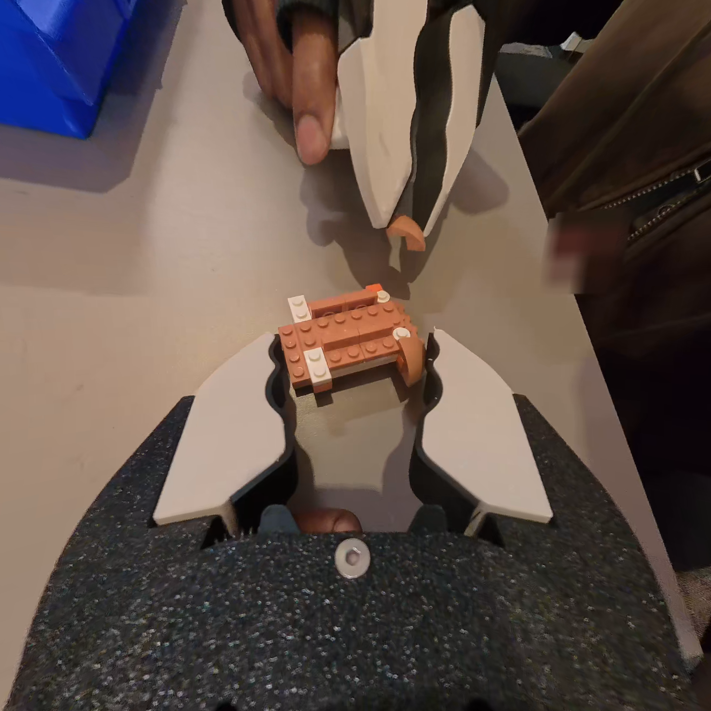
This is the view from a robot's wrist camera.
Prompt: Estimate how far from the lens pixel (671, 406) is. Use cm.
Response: Its depth is about 20.0 cm.

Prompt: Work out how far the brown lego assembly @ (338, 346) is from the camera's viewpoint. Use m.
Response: Its depth is about 0.129 m.

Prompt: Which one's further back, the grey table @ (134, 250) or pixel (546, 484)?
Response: It would be the grey table @ (134, 250).

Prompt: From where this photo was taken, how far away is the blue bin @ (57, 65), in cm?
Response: Roughly 12.0 cm.

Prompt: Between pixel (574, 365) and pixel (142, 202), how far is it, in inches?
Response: The distance is about 10.2 in.

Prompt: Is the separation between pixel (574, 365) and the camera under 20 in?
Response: yes

